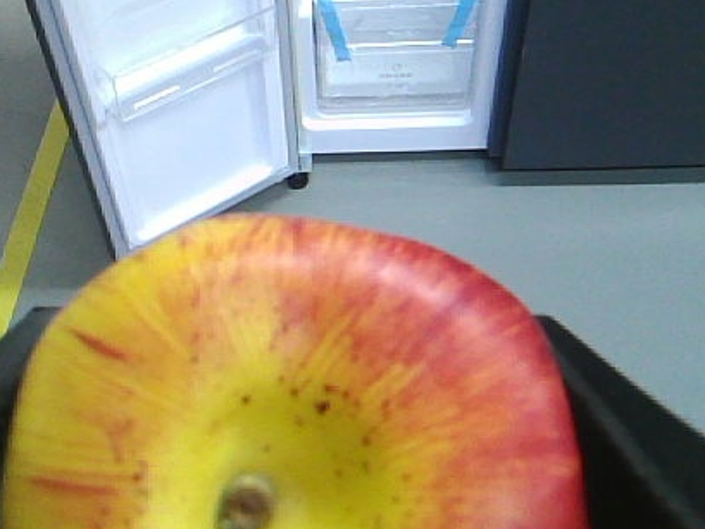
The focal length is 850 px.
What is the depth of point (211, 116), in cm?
139.2
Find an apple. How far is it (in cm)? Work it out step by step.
Pixel: (281, 407)
Edges: (16, 408), (567, 408)
Span in the image = 567 - 16 = 551 px
Physical span ~ 6.1 cm
Distance from the camera = focal length * physical span / span in the image = 850 * 6.1 / 551 = 9.4 cm
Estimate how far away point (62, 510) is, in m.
0.09
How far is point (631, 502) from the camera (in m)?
0.08
